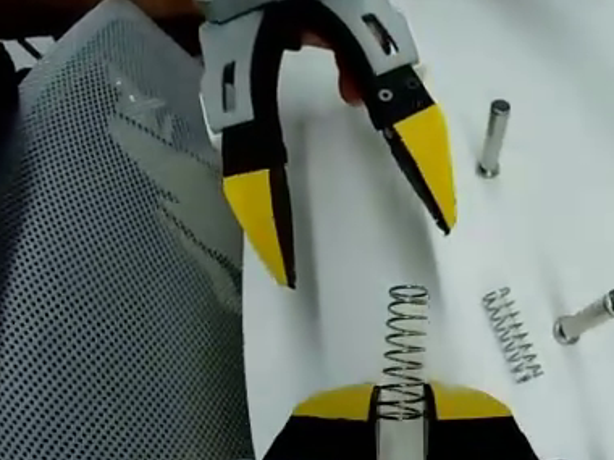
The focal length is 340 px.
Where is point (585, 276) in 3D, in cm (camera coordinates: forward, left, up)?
(14.6, -15.6, -2.7)

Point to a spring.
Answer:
(409, 333)

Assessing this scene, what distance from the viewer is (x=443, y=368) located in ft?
0.500

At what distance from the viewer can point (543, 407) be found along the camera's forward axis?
4.86 inches

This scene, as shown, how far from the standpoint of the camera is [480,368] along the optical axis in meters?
0.146

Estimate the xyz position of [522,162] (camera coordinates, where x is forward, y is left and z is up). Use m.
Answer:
(0.195, -0.143, 0.048)

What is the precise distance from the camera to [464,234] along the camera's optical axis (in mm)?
184

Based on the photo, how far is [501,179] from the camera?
0.636ft

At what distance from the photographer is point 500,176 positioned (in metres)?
0.195

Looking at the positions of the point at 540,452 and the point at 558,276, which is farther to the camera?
the point at 558,276

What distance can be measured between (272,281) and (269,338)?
0.116 ft

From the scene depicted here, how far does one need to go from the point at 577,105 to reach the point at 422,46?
161 millimetres

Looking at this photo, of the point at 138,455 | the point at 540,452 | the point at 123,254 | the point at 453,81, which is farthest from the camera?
the point at 453,81

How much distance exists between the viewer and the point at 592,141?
0.186 meters

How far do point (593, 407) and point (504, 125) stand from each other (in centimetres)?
16.5

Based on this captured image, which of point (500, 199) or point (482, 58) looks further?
point (482, 58)

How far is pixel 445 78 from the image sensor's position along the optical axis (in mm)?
258

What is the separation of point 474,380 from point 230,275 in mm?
188
